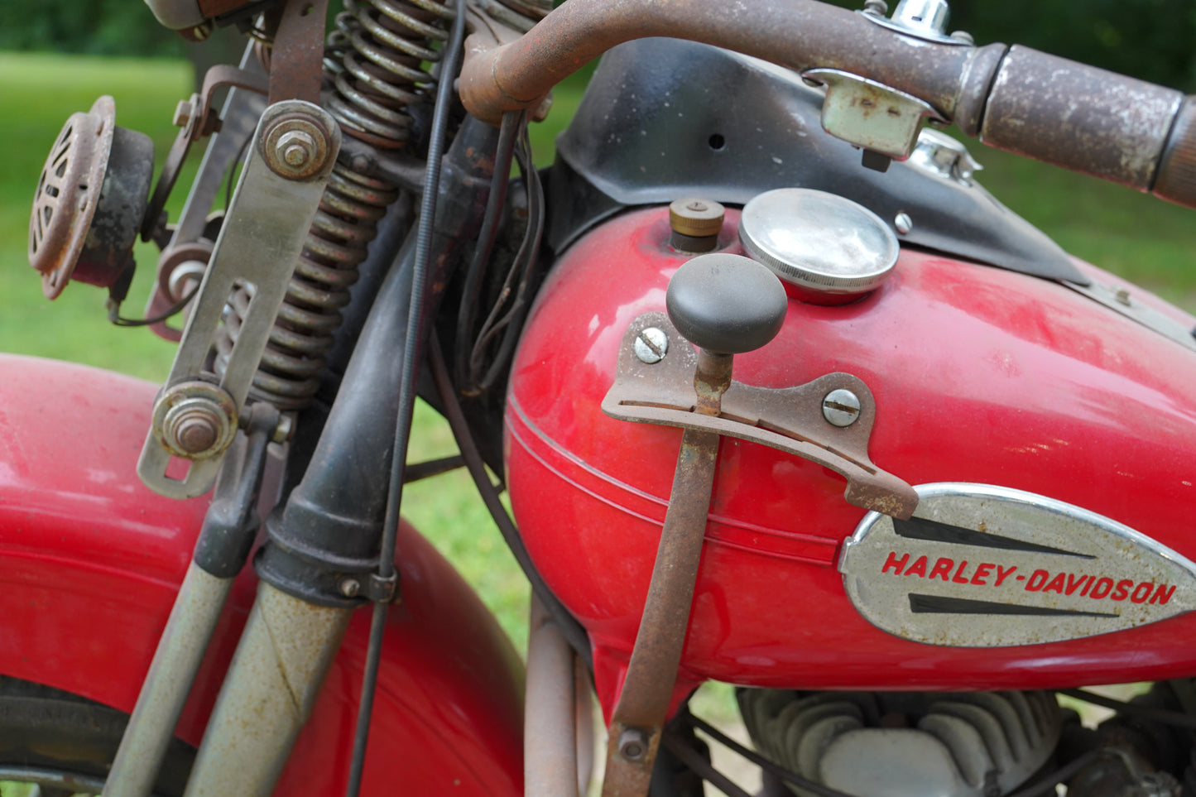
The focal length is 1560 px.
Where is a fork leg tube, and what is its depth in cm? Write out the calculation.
Location: (266, 695)
Edges: (219, 796), (309, 604)
Apparent size = √((309 − 219)² + (796 − 604)²) = 212 px
Real size ≈ 9.3 cm
Distance = focal length × real size / apparent size = 1560 × 9.3 / 212 = 68.4 cm
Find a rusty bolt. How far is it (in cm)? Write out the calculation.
Location: (195, 420)
Edges: (153, 418), (236, 421)
Apparent size = √((236 − 153)² + (421 − 418)²) = 83 px
Real size ≈ 3.5 cm
Distance = focal length × real size / apparent size = 1560 × 3.5 / 83 = 65.8 cm
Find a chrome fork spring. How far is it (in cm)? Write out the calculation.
Location: (312, 291)
Edges: (262, 399), (367, 179)
Apparent size = √((367 − 262)² + (399 − 179)²) = 244 px
Real size ≈ 10.9 cm
Distance = focal length × real size / apparent size = 1560 × 10.9 / 244 = 69.7 cm
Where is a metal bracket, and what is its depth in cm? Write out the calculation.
Location: (249, 262)
Edges: (166, 496), (309, 104)
Apparent size = √((309 − 166)² + (496 − 104)²) = 417 px
Real size ≈ 17.5 cm
Distance = focal length × real size / apparent size = 1560 × 17.5 / 417 = 65.5 cm
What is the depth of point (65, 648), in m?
0.704
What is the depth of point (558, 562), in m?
0.674
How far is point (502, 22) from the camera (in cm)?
69.0
